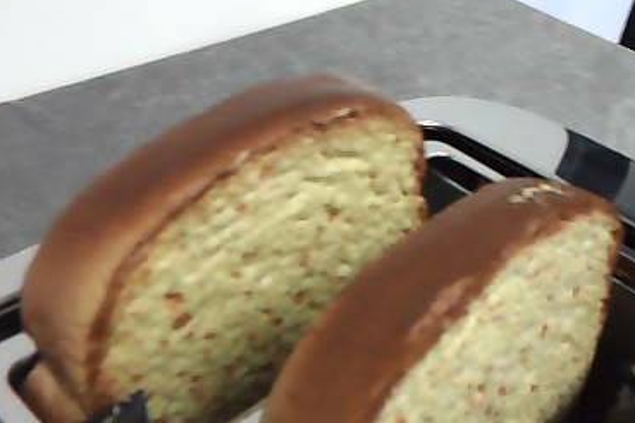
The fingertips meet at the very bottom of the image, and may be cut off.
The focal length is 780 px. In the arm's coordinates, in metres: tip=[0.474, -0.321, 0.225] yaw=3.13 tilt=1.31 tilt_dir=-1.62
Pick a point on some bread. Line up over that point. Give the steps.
Bread: pixel (429, 396)
Spot straight below the gripper: (380, 416)
Offset right in the image ≈ 0.006 m
Offset up in the image ≈ -0.002 m
Image right, in the arm's axes = (cos(yaw), sin(yaw)) = (cos(3.13), sin(3.13)) = (-1.000, 0.012)
Image up, in the arm's axes = (-sin(yaw), cos(yaw)) = (-0.012, -1.000)
Move = offset right × image right + offset up × image up = 0.006 × (-1.000, 0.012) + (-0.002) × (-0.012, -1.000) = (-0.006, 0.002) m
Target = tip + move = (0.474, -0.321) + (-0.006, 0.002) = (0.468, -0.319) m
Distance to move = √((-0.006)² + 0.002²) = 0.006 m
Already lined up (within 0.02 m)? 0.006 < 0.02, so yes
